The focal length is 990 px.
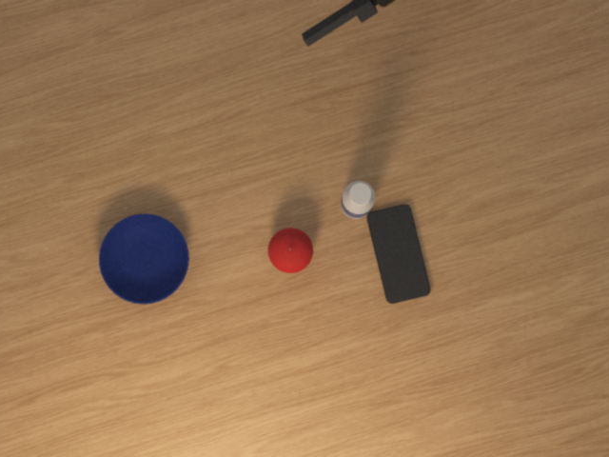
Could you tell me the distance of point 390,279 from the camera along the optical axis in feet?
4.84

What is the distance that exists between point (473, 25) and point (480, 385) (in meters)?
0.55

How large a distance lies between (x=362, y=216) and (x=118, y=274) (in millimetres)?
374

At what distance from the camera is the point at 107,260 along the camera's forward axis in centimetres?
146.9

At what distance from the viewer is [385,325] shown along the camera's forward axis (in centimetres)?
147.8

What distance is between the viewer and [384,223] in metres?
1.48

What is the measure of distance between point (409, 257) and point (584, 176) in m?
0.29

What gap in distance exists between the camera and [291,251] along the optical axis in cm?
142.6

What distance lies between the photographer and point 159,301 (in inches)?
57.15

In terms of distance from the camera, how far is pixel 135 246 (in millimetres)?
1487

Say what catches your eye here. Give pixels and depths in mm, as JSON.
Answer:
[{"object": "phone", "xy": [398, 253], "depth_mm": 1478}, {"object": "bottle", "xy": [358, 199], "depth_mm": 1356}, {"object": "bowl", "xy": [144, 259], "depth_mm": 1486}]

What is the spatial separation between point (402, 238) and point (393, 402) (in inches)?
9.60

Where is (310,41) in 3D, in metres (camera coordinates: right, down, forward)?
(0.008, -0.231, 1.221)

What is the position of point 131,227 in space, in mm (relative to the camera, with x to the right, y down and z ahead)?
(-258, -2, 1477)

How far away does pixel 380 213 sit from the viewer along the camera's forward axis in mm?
1483
